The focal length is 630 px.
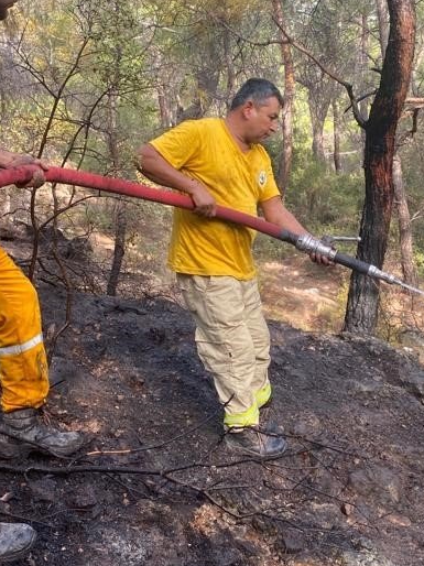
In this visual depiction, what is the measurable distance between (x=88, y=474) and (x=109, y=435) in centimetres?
44

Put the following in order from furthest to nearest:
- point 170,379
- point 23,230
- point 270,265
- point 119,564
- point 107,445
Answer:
point 270,265
point 23,230
point 170,379
point 107,445
point 119,564

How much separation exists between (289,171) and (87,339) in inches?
554

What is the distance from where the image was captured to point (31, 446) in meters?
2.96

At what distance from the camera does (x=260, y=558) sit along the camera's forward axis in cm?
261

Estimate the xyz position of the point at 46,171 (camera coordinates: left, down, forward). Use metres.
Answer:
(0.65, -0.44, 2.60)

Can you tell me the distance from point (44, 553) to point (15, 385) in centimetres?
82

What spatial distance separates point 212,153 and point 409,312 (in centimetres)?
978

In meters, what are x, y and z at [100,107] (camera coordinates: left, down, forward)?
(1.54, -2.47, 9.10)

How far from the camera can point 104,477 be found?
289 centimetres

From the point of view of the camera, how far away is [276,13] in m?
9.80

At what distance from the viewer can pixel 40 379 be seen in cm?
295

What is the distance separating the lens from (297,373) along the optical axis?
15.6 ft

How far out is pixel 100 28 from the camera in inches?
267

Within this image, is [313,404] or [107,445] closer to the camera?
[107,445]

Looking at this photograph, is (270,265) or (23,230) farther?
(270,265)

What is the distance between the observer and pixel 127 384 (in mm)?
3918

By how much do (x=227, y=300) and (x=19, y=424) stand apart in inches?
44.6

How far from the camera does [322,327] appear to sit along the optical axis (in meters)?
12.2

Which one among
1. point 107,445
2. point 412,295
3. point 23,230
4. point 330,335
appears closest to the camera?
point 107,445

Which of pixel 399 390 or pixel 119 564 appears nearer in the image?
pixel 119 564

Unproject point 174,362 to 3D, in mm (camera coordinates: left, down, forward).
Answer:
(248, 556, 4382)

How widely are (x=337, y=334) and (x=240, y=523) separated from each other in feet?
10.7
